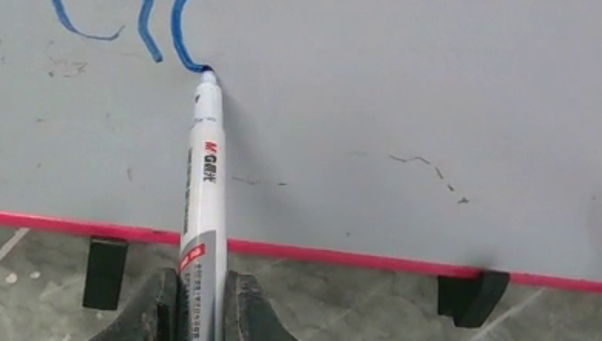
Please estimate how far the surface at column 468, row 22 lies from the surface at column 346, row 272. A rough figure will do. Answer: roughly 0.13 m
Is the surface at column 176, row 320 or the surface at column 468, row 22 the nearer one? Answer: the surface at column 176, row 320
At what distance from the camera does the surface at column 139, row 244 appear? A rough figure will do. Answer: roughly 0.26 m
